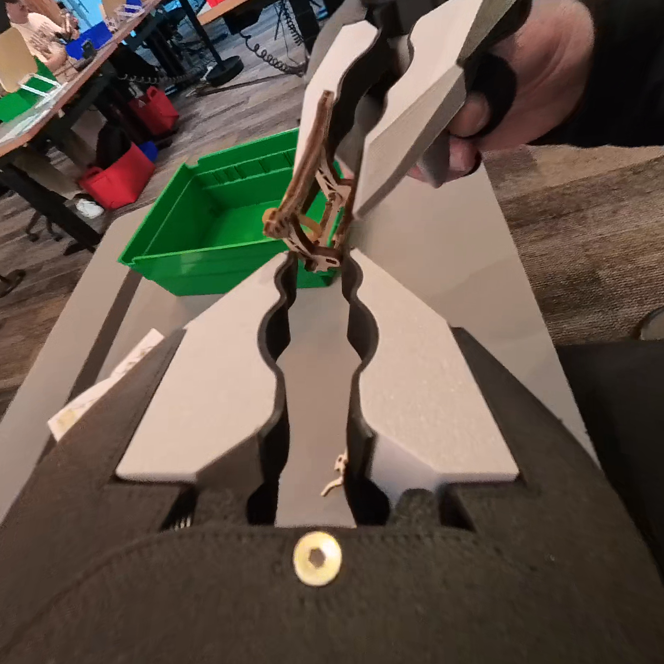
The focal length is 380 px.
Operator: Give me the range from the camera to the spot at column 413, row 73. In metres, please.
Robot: Roughly 0.135 m from the viewpoint.
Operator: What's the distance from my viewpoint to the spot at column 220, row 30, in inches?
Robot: Depth: 173.5 in.
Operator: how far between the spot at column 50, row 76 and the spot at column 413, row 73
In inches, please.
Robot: Close to 127.6 in.
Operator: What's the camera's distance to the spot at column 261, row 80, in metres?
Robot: It's about 2.907 m away.
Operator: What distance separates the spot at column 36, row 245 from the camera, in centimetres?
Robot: Depth: 288.5 cm.
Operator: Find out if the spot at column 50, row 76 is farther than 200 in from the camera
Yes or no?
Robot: No.
